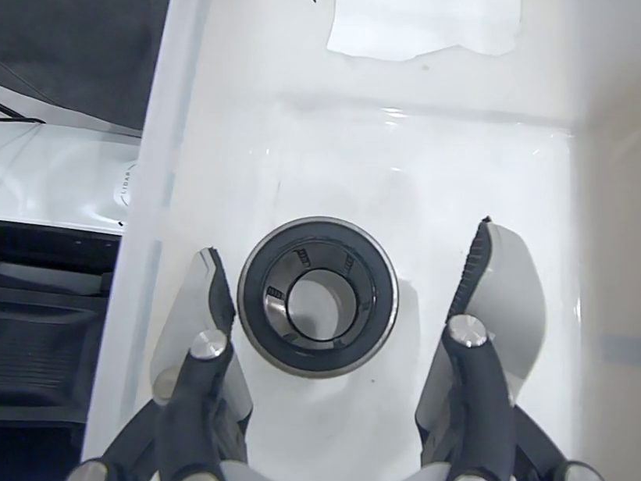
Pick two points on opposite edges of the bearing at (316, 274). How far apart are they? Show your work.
Physical size ≈ 5.1 cm
Edges: (316, 217), (316, 378)
Size in pixels = 378 − 217 = 161 px
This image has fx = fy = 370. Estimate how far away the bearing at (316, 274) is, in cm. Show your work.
Distance from the camera = focal length × physical size ÷ size in pixels = 370 × 5.1 ÷ 161 = 11.7 cm
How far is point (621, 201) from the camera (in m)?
0.172
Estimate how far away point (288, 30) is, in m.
0.160
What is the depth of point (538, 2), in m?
0.134
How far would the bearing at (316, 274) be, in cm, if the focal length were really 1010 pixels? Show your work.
Distance from the camera = focal length × physical size ÷ size in pixels = 1010 × 5.1 ÷ 161 = 32.0 cm
